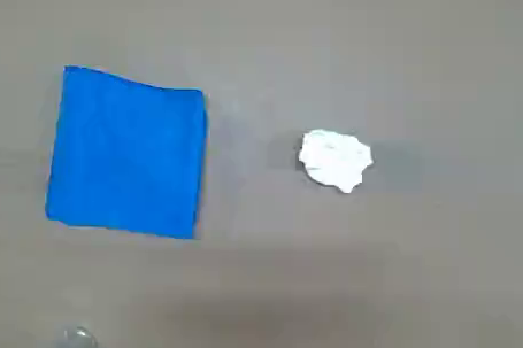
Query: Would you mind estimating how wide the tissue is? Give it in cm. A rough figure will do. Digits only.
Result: 8
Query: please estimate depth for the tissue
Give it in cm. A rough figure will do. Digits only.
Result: 55
